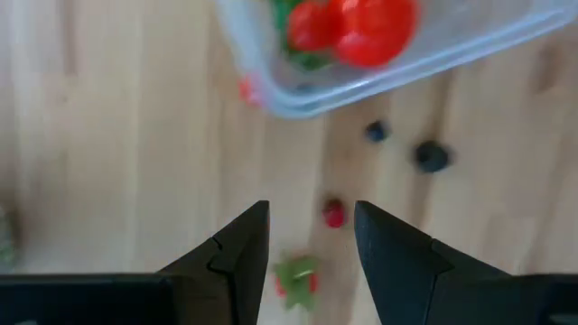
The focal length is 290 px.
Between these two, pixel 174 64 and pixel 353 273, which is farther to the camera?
pixel 353 273

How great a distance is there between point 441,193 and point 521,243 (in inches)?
3.17

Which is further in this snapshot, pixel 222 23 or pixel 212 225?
pixel 212 225

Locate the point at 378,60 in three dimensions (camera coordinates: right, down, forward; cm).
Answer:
(5.2, -6.1, 17.2)

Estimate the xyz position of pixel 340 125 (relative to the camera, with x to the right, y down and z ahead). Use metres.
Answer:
(0.036, -0.029, 0.212)

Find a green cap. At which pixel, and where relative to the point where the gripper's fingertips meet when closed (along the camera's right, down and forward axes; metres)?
[295,273], offset (-0.006, 0.067, 0.123)

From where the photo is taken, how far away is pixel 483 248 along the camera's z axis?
0.23m

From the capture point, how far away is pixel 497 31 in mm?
200

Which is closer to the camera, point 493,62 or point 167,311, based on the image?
point 167,311

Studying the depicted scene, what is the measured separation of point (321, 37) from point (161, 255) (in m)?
0.20

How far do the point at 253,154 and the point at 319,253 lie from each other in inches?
3.66

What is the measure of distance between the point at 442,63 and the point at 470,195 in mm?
101

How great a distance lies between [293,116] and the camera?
0.690 ft

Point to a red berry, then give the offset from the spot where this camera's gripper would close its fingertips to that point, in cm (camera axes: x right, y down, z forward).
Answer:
[334,214], offset (2.1, 1.6, 10.2)

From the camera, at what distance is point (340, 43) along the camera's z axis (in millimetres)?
170

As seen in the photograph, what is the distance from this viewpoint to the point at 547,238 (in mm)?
230

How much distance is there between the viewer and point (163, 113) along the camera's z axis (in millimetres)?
210

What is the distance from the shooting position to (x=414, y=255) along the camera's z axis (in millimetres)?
67

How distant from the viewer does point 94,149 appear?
0.703 feet
